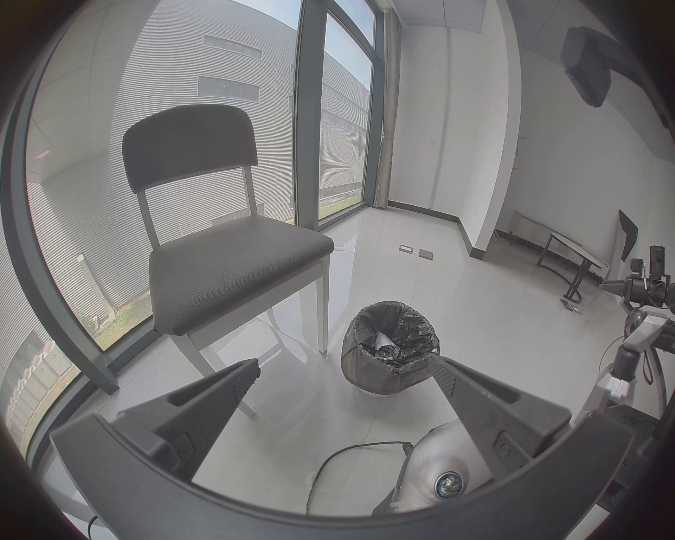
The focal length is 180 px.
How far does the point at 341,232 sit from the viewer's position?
63.61 inches

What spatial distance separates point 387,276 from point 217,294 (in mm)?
979

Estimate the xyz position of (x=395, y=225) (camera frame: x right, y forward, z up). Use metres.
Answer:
(0.647, 1.929, 0.509)

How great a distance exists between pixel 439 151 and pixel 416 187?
62.4 cm

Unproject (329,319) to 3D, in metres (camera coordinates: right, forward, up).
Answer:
(-0.032, 0.785, -0.211)

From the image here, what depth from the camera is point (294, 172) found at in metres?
1.183

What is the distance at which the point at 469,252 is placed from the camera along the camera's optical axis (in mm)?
1445

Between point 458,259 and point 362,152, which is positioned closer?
point 458,259

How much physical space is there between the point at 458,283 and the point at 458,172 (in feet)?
6.432

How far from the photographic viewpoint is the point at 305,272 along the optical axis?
0.385 metres

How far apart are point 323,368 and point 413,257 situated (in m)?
1.055

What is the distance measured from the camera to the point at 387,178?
228.2cm

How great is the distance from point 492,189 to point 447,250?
66.5cm

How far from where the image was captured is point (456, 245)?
1.620 metres

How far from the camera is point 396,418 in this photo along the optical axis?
0.449 meters

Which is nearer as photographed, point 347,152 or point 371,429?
point 371,429

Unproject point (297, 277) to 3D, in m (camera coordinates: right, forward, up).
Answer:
(-0.082, 0.370, -0.014)

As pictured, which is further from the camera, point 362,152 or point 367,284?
point 362,152

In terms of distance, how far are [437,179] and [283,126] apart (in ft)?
7.312

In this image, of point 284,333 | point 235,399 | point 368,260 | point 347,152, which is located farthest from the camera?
point 347,152

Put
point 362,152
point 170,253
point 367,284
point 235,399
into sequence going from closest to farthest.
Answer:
point 235,399 → point 170,253 → point 367,284 → point 362,152

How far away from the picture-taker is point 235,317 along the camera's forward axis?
0.281 m

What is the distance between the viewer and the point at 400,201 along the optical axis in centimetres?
261.6
